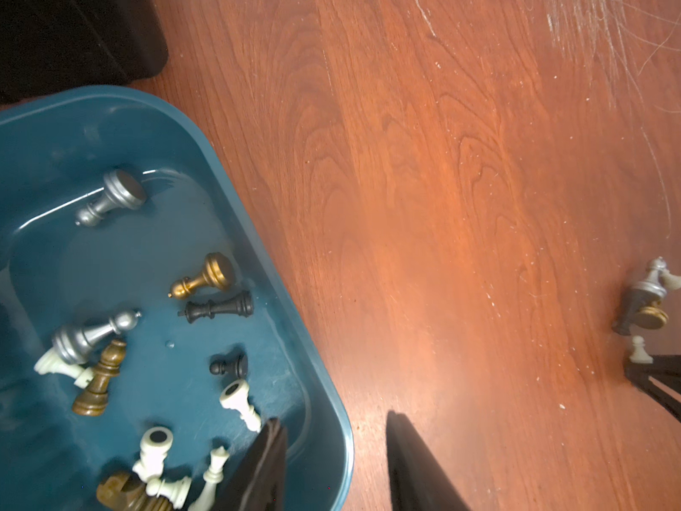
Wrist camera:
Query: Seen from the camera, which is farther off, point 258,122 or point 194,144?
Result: Point 258,122.
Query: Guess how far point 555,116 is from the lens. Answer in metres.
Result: Its depth is about 0.285 metres.
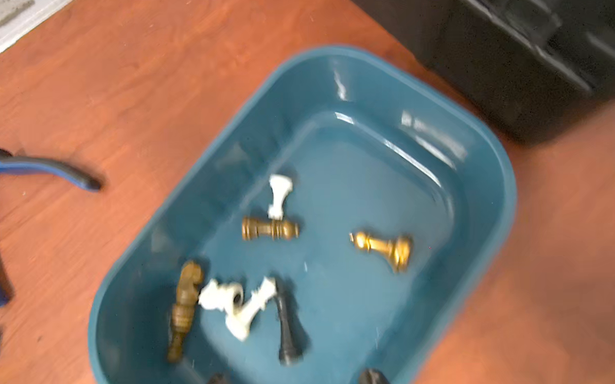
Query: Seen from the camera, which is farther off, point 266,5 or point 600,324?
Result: Point 266,5.
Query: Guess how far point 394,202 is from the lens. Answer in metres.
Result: Its depth is about 0.258 metres.
